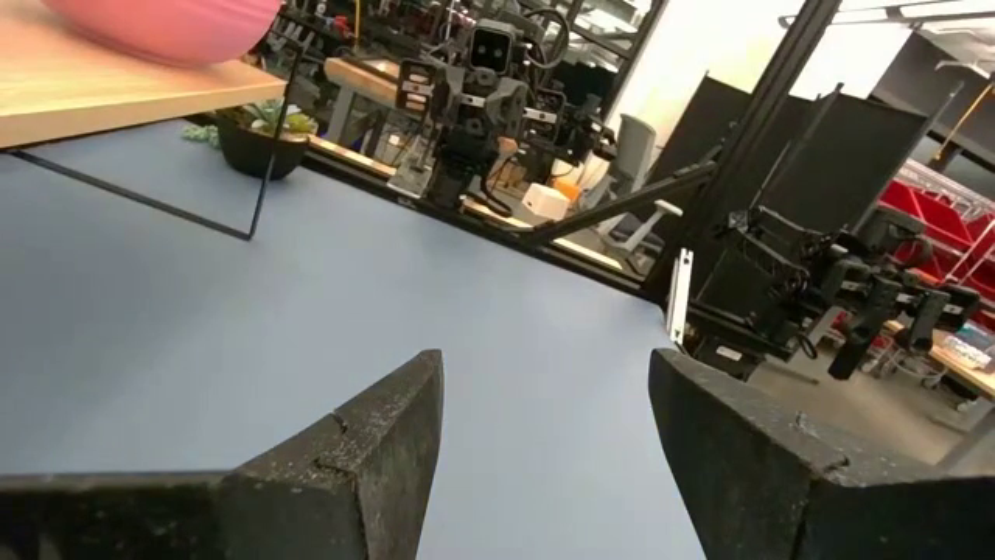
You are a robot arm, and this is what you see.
1. How far forward along the gripper's axis does the shelf bowl at <178, 31> sit relative to the gripper's fingertips?
(A) 25 centimetres (B) 18 centimetres
A
2. sideways move needed to align with the shelf bowl at <178, 31>?
(A) right 22 centimetres (B) left 22 centimetres
B
3. For the hand to aim right at the shelf bowl at <178, 31>, up or down according to its camera?
(A) up (B) down
A
